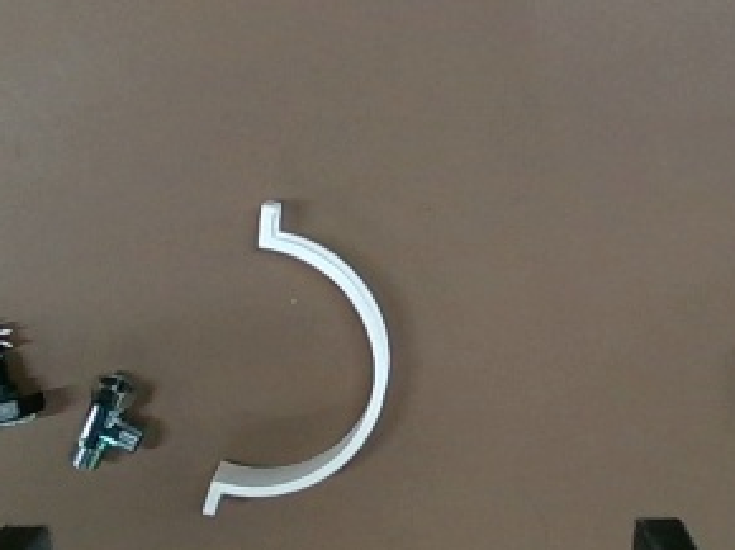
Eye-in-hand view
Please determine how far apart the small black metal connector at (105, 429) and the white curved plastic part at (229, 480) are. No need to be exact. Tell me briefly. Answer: The distance is about 8 centimetres.
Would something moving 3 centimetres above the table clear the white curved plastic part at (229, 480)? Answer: Yes
